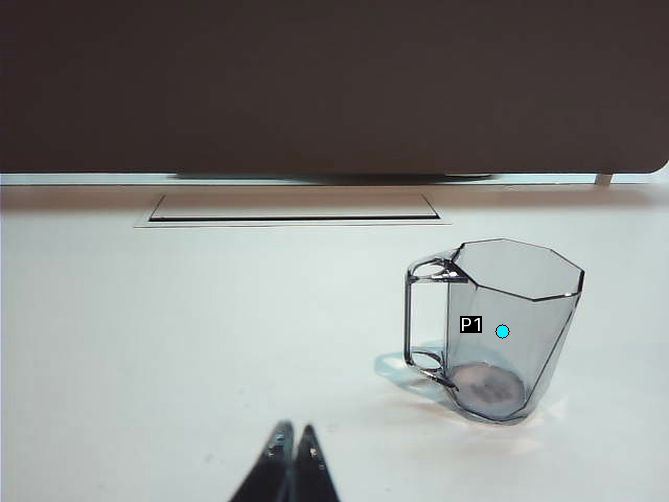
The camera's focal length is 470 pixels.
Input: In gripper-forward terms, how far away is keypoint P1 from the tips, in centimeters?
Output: 15.8 centimetres
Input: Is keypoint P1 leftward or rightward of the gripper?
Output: right
